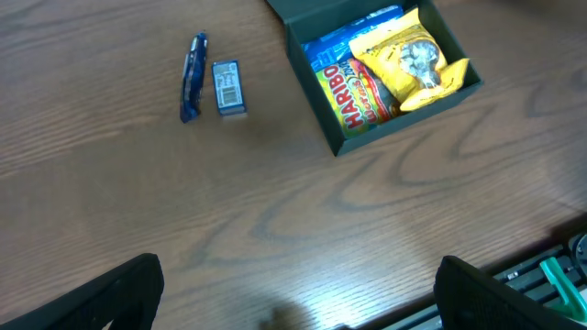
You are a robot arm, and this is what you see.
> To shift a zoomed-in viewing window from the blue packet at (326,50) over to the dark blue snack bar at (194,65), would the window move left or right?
left
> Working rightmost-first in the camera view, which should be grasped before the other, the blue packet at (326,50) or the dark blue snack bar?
the blue packet
